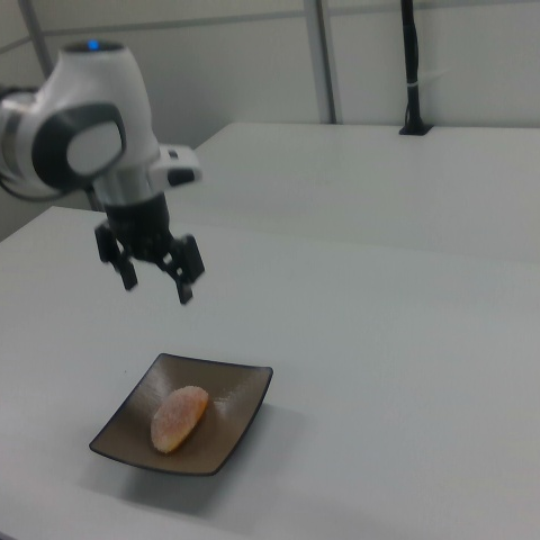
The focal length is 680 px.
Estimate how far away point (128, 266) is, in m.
0.93
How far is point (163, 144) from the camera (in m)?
0.84
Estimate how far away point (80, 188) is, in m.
0.72
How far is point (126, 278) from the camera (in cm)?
93.4
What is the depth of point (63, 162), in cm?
67.5
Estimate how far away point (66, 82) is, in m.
0.69
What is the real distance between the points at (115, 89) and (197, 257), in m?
0.24
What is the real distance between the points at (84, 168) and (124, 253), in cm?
21.1
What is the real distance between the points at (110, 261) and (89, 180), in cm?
23.4
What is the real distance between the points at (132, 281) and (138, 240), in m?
0.13
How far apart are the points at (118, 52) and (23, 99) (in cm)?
11.0
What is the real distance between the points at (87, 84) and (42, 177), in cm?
10.6
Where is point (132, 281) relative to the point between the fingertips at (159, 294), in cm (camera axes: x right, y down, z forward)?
-3.9, -1.7, 1.2
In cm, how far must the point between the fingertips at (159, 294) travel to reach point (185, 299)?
5.1
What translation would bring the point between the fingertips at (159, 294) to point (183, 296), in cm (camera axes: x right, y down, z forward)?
3.9, 0.2, -3.6
